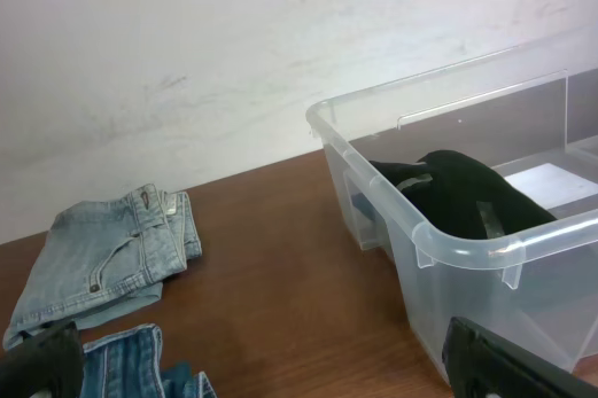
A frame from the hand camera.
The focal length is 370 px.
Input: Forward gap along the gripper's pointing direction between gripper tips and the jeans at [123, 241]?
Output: The gripper's remaining advance to be level with the jeans at [123, 241] is 335 millimetres.
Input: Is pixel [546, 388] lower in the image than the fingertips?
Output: Yes.
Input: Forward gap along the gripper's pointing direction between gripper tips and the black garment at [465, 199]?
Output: The gripper's remaining advance to be level with the black garment at [465, 199] is 207 millimetres.
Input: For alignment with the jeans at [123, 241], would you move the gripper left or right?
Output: Relative to my fingers, the jeans at [123, 241] is on my left.
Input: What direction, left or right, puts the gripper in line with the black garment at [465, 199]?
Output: For alignment with the black garment at [465, 199], the direction of travel is right.
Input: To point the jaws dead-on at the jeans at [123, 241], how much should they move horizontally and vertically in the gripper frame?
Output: The in-plane displacement from the gripper axis to the jeans at [123, 241] amounts to 182 millimetres left and 175 millimetres down.
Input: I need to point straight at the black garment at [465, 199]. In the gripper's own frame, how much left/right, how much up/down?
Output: To line the gripper up with the black garment at [465, 199] in its own frame, it should move 165 millimetres right and 56 millimetres down.
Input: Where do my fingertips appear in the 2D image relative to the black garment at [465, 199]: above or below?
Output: The fingertips appear below the black garment at [465, 199] in the 2D image.
